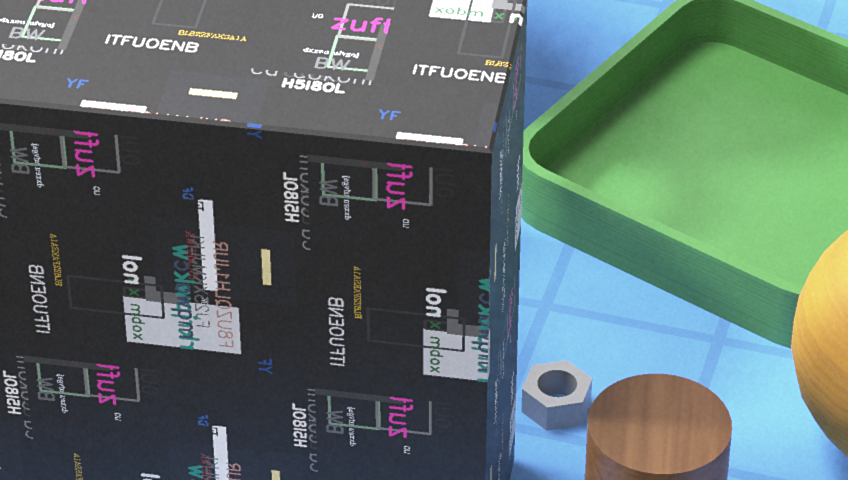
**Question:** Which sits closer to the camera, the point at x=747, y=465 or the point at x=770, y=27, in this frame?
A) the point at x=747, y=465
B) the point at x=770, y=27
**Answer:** A) the point at x=747, y=465

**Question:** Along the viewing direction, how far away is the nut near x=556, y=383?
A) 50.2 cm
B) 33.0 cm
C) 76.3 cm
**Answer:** C) 76.3 cm

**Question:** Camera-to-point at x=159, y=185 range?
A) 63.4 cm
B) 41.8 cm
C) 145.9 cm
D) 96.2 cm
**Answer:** A) 63.4 cm

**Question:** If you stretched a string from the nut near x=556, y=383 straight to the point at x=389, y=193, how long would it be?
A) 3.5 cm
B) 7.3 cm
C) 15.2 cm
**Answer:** C) 15.2 cm

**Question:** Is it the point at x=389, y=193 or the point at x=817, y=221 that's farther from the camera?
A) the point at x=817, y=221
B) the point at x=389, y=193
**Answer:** A) the point at x=817, y=221

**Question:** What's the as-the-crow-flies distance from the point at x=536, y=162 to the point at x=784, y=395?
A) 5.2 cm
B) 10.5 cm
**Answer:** B) 10.5 cm

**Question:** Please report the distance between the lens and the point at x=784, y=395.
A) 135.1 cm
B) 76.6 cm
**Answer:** B) 76.6 cm

